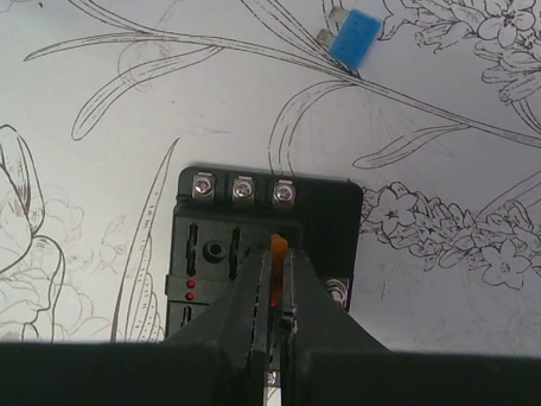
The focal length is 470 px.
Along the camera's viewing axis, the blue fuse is 7 inches out.
